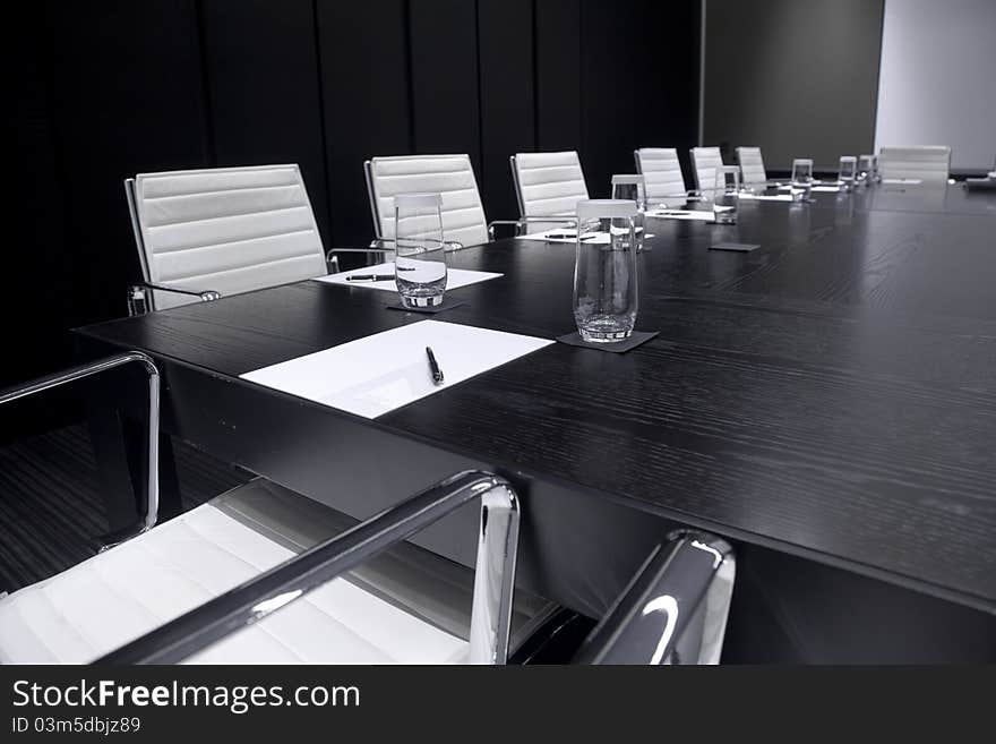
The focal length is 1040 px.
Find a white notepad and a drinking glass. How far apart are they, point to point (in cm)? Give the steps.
White notepad: at (394, 366), depth ≈ 116.4 cm
Drinking glass: at (606, 270), depth ≈ 118.1 cm
Offset across the image ≈ 26.2 cm
Depth offset = 118.1 - 116.4 = 1.7 cm
Total distance = sqrt(offset across the image^2 + depth offset^2) = sqrt(26.2^2 + 1.7^2) = 26.3 cm
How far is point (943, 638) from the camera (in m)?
0.742
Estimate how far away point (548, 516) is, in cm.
89.8
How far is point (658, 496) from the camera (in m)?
0.852
